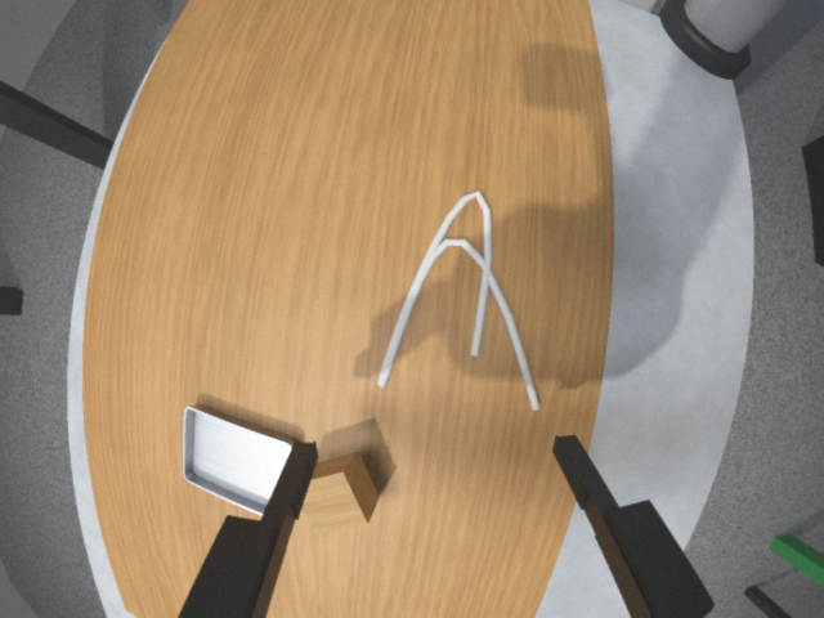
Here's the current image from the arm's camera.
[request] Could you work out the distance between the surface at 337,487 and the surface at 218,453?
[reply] 0.097 m
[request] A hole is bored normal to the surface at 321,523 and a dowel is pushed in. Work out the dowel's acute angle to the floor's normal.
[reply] 0 deg
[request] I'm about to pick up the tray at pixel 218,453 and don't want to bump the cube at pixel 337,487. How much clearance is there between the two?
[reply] 0.008 m
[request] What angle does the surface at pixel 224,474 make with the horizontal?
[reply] 0 deg
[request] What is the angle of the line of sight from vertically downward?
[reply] 6 deg
